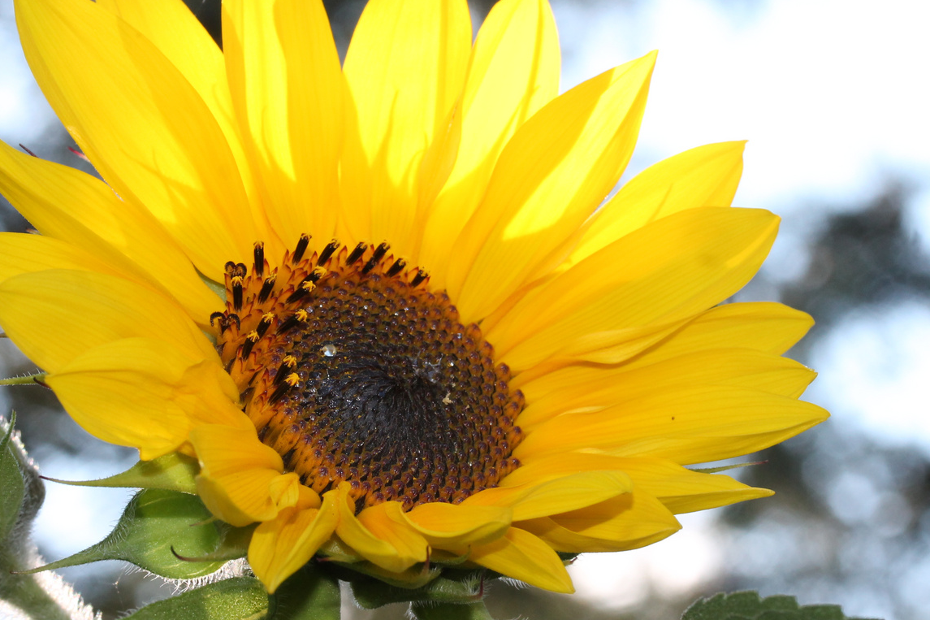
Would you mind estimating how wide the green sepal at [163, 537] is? Roughly 1.1 cm
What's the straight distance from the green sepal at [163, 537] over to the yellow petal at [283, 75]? Roughly 7.4 cm
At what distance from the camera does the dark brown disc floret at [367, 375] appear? Roughly 24.3 cm
